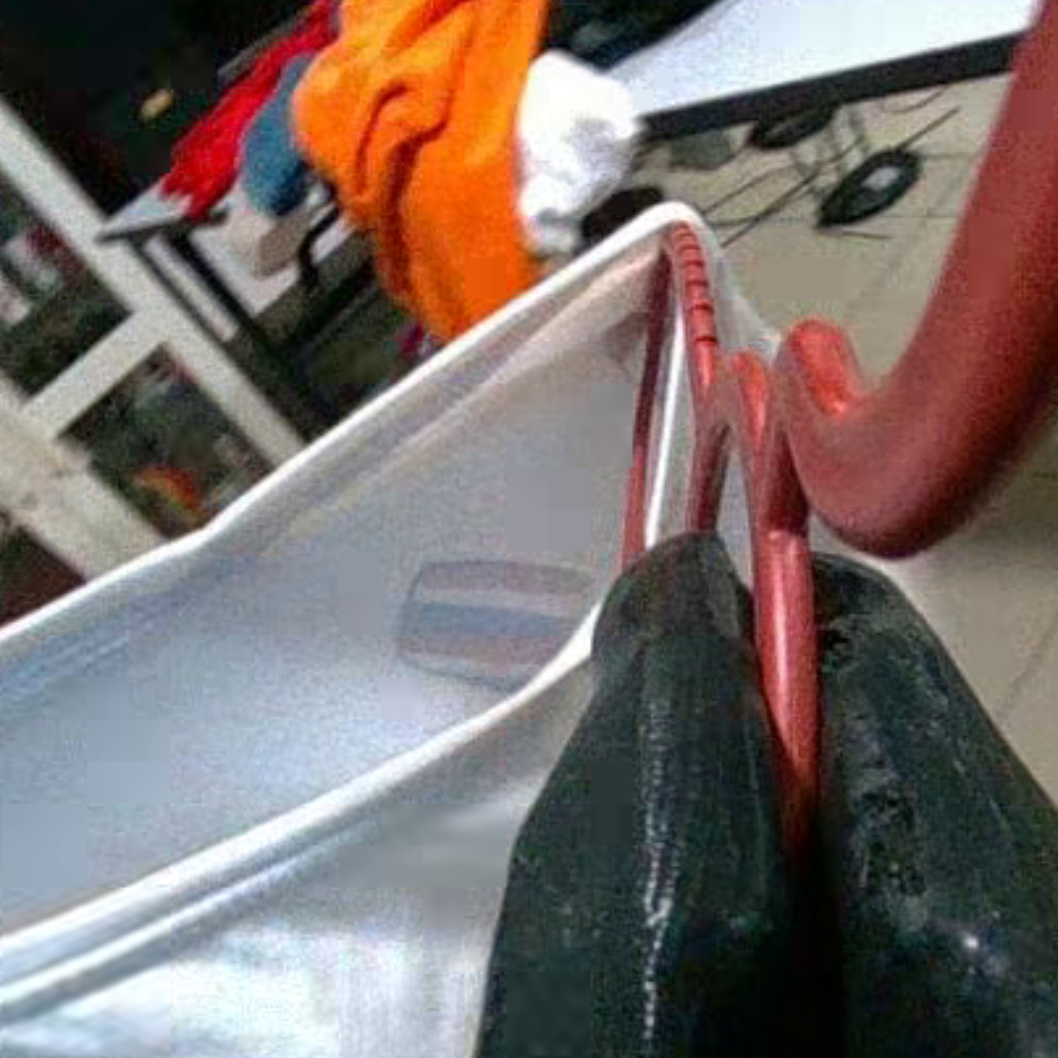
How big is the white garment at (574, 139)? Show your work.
True size ≈ 12.6 cm
Edges: (541, 256), (594, 69)
Apparent size = √((594 − 541)² + (256 − 69)²) = 194 px
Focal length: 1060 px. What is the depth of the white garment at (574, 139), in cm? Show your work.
Depth = focal length × true size / apparent size = 1060 × 12.6 / 194 = 68.8 cm
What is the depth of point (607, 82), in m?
0.66
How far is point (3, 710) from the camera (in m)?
0.20
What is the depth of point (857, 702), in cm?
6.8
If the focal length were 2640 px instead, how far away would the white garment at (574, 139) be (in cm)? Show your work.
Depth = focal length × true size / apparent size = 2640 × 12.6 / 194 = 171.5 cm
